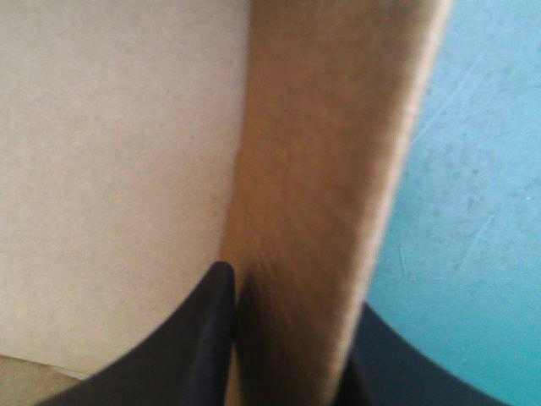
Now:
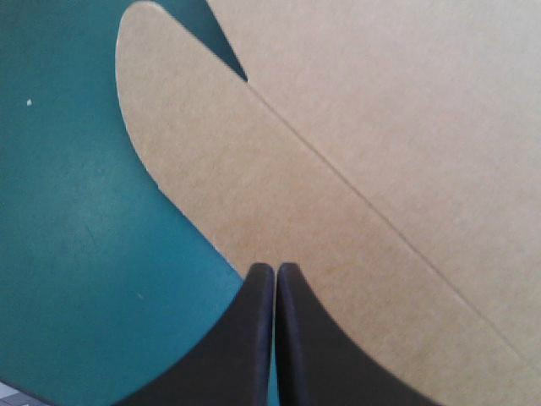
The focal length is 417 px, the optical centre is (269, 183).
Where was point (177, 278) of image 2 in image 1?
out of view
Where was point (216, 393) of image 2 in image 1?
on the gripper
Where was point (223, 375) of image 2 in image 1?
on the gripper
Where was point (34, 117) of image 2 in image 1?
out of view
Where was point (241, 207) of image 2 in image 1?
out of view
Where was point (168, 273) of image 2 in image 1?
out of view
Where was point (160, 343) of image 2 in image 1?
out of view
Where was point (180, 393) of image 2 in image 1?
on the gripper
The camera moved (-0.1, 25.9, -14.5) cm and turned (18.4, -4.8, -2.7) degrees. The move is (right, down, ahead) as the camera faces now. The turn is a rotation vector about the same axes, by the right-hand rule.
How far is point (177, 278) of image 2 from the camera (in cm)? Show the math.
Match in image 1: out of view, so can't triangulate
Depth by eye ~ 28.6 cm
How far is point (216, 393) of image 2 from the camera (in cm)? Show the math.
Match in image 1: it moves with the camera, so can't triangulate
Depth by eye ~ 6.1 cm
